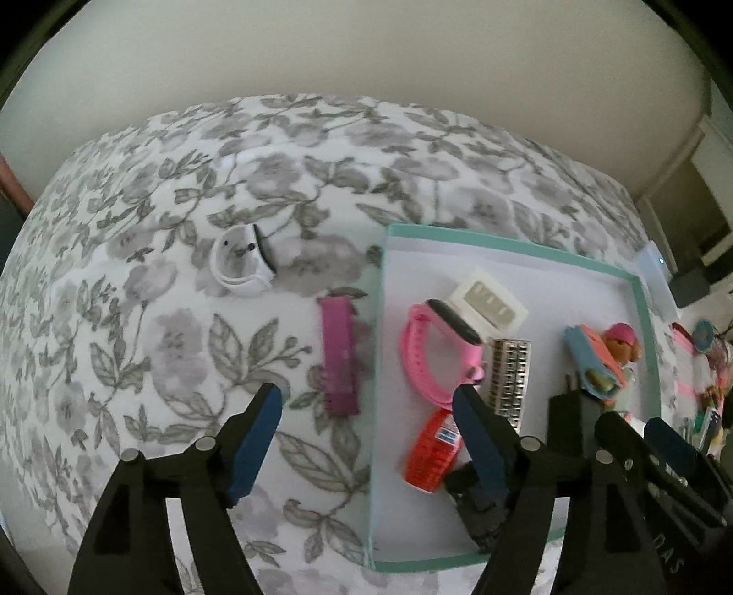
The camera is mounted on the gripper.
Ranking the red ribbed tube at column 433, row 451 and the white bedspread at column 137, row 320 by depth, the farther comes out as the white bedspread.
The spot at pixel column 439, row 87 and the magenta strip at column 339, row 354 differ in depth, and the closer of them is the magenta strip at column 339, row 354.
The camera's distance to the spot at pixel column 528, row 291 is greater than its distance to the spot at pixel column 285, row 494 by 0.056 meters.
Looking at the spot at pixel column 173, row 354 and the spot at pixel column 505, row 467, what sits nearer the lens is the spot at pixel column 505, row 467.
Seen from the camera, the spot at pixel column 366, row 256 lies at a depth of 0.215 meters.
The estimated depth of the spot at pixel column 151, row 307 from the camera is 0.191 meters.
